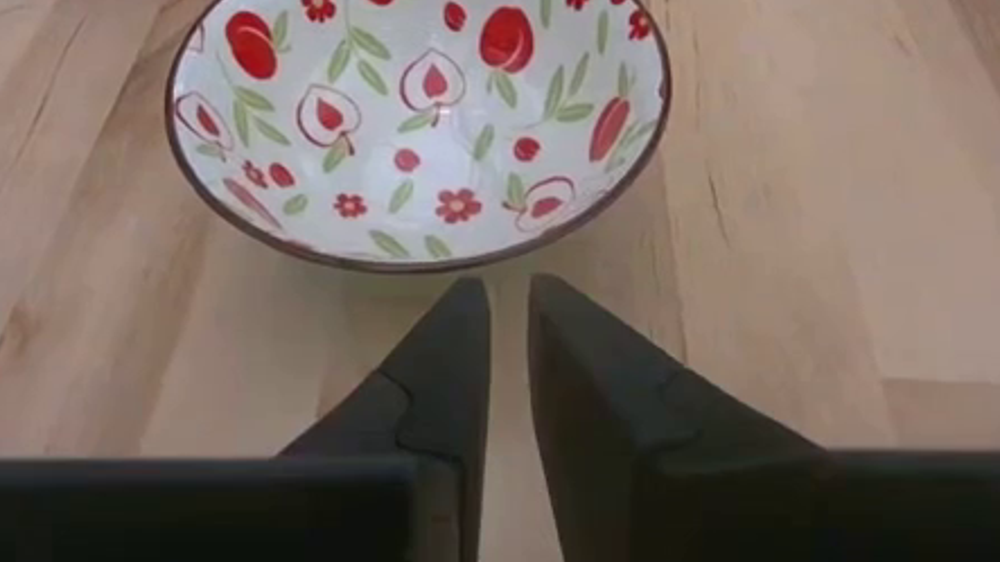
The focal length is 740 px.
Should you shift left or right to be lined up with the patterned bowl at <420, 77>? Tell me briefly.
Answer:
To bring the tool in line with the patterned bowl at <420, 77>, nudge it left.
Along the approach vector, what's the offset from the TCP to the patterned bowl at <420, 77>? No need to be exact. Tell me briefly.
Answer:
The approach-axis offset between the TCP and the patterned bowl at <420, 77> is 0.13 meters.
